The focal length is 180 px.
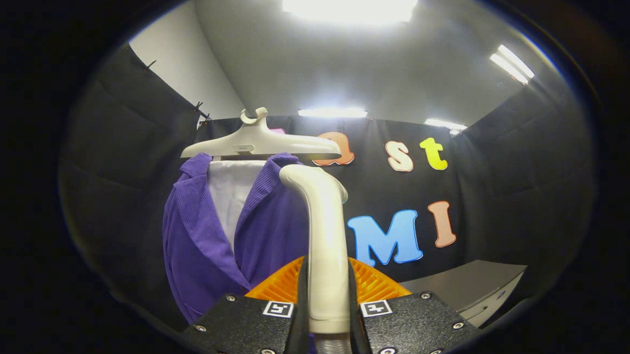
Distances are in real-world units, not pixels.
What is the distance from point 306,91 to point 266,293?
315.1 cm

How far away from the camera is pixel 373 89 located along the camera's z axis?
2450 millimetres

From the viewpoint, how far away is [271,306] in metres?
0.061

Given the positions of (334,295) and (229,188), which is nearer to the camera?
(334,295)

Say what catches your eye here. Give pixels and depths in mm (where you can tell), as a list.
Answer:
- purple jacket [206,238]: 234 mm
- grey bench [476,287]
- garment steamer [323,238]: 123 mm
- pale hanger [258,140]
- white inner panel [231,195]: 295 mm

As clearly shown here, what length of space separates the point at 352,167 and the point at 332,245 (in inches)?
32.49

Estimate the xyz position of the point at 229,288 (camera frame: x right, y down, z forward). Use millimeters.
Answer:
(-142, 202, 207)

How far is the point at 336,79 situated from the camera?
2358mm

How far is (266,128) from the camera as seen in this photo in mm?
390

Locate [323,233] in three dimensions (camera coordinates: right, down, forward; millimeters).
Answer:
(6, 48, 126)

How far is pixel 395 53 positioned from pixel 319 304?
2.658 meters

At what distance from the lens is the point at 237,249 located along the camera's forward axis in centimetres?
24.3

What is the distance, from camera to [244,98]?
2.887 m

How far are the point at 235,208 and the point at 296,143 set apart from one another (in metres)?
0.190

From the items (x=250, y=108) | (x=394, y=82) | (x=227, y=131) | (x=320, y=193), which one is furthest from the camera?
(x=250, y=108)

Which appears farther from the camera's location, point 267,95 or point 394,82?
point 267,95

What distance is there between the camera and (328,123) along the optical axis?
1.059m

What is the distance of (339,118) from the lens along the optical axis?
3.564 ft
